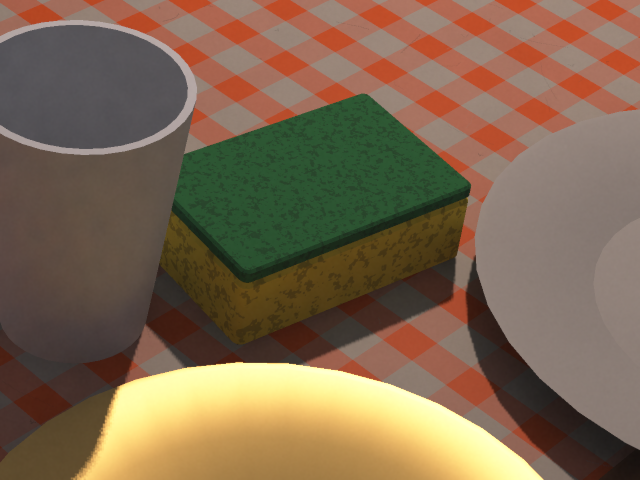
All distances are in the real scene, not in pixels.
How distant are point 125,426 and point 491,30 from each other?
314mm

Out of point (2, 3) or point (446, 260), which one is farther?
point (2, 3)

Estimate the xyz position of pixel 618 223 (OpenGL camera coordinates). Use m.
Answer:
(0.118, 0.007, -0.742)

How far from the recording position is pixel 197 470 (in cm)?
61.3

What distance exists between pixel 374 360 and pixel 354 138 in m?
0.091

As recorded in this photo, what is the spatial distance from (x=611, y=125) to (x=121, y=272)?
0.793 feet

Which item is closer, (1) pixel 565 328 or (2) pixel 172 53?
(2) pixel 172 53

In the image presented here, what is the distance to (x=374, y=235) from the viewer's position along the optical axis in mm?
681

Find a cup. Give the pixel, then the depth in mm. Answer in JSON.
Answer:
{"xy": [86, 199], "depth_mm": 597}

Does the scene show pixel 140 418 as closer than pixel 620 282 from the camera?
Yes

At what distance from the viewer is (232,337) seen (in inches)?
26.31

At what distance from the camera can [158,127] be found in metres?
0.645

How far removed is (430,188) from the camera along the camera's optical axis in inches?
27.34

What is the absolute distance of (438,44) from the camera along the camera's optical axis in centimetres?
83.5

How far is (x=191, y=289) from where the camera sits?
68.2cm

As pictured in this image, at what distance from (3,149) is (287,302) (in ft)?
0.423

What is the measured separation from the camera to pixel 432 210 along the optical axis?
2.271 ft

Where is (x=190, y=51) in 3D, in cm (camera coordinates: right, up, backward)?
(-5.6, 8.1, -81.0)
